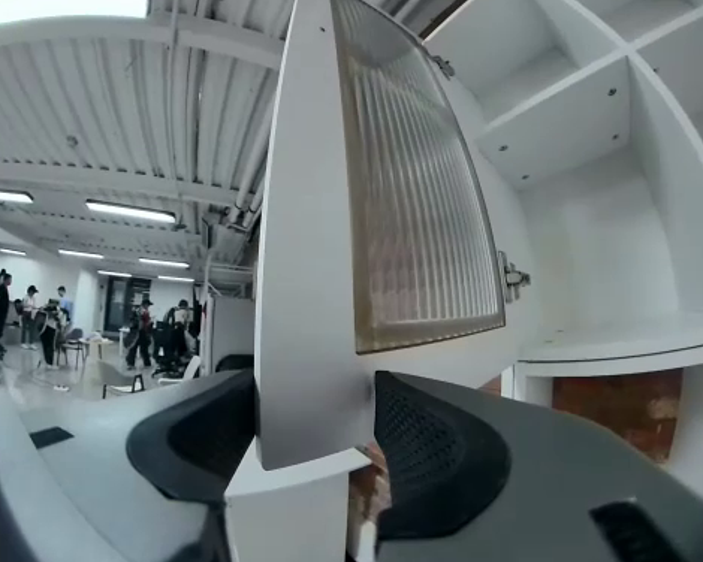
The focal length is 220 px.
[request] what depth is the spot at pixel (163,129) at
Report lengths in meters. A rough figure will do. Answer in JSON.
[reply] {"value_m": 1.32}
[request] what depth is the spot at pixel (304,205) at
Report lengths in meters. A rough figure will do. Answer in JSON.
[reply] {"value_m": 0.10}
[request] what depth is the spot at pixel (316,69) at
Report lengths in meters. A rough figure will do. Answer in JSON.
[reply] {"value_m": 0.11}
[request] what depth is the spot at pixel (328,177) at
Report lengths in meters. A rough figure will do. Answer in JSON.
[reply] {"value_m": 0.11}
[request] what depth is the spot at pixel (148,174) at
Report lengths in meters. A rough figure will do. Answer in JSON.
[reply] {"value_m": 1.82}
